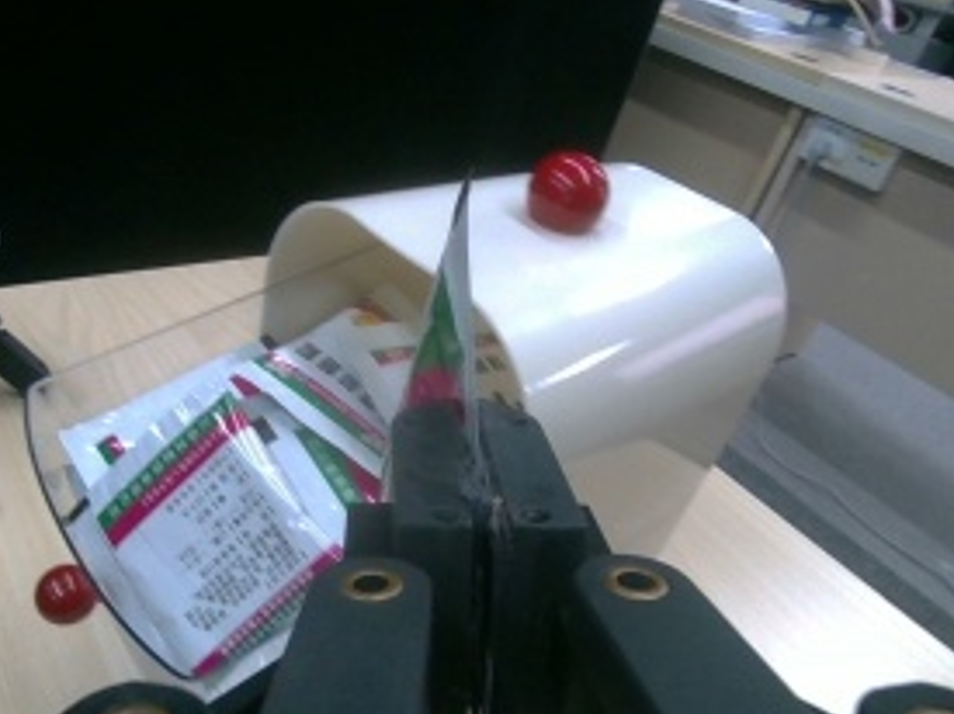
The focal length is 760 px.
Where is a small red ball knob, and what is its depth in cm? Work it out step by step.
Location: (570, 178)
Endpoints: (568, 150), (568, 230)
Span in pixels = 230 - 150 = 80 px
Physical span: about 2.5 cm
Distance = focal length * physical span / span in pixels = 760 * 2.5 / 80 = 23.8 cm
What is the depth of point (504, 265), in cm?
21.5
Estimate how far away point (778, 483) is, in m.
1.66
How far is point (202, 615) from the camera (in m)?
0.21
